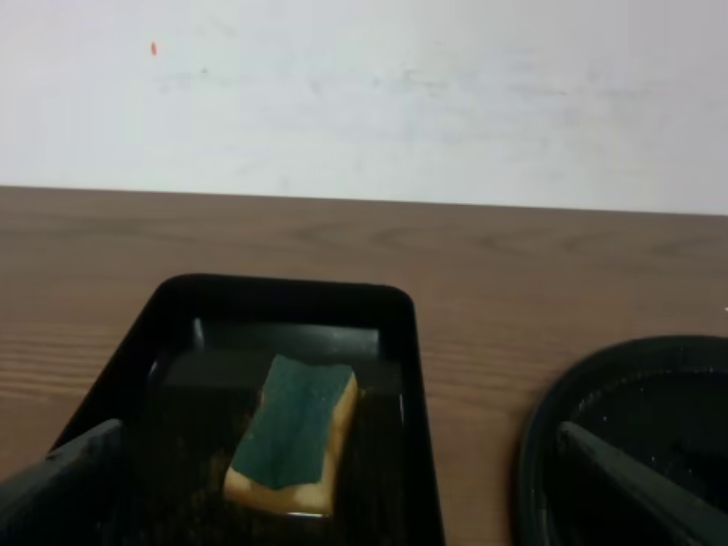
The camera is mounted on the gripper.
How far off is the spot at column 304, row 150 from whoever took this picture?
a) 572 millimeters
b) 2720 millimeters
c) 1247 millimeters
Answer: a
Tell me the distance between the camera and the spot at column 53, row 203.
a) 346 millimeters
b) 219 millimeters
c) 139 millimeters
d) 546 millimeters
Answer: d
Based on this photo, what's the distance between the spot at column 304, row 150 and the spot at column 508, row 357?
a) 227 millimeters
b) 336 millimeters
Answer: b
